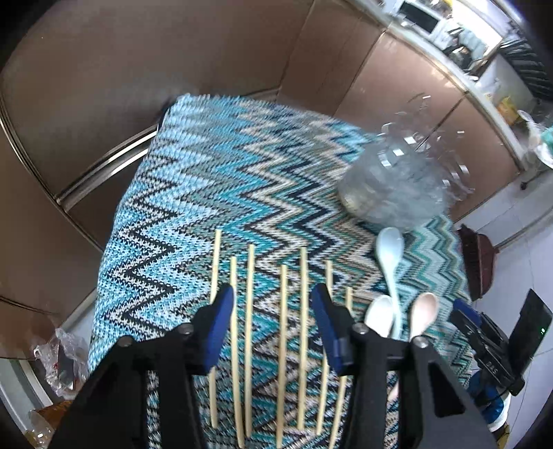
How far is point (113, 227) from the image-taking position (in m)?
0.182

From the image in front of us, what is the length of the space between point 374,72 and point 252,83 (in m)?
0.717

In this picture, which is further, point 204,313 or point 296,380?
point 296,380

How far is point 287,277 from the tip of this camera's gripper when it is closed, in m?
0.079

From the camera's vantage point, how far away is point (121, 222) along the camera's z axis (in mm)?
182

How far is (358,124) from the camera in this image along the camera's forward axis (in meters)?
0.942

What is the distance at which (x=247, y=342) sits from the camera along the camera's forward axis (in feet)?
0.556

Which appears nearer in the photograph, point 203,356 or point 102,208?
point 203,356

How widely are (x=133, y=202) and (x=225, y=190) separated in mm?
107

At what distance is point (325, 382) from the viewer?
16.6 cm

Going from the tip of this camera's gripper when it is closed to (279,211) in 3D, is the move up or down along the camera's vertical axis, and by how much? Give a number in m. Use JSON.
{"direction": "up", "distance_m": 0.058}

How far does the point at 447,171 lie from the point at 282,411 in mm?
321

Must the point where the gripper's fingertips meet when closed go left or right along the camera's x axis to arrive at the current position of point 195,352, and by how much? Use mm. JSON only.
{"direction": "left", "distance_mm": 29}

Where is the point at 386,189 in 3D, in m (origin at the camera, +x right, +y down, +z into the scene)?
(0.123, -0.047, 0.205)

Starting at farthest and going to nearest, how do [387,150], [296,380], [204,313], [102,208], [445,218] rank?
1. [445,218]
2. [102,208]
3. [387,150]
4. [296,380]
5. [204,313]

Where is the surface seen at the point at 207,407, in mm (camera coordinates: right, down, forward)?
(-58, 153, 132)

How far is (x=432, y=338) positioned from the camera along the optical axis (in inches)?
8.61

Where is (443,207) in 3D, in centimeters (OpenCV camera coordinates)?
(21.7, -3.3, 20.6)

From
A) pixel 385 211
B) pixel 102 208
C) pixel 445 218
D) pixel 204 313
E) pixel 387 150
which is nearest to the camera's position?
pixel 204 313

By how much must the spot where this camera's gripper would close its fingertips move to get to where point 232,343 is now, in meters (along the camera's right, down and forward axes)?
(-0.036, 0.063, 0.035)

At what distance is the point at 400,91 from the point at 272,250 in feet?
3.246

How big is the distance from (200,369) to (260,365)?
0.410 ft

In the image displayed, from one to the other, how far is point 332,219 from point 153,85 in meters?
0.327

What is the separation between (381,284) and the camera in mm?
234

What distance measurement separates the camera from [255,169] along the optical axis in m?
0.255

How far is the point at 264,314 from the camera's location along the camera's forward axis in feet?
0.610
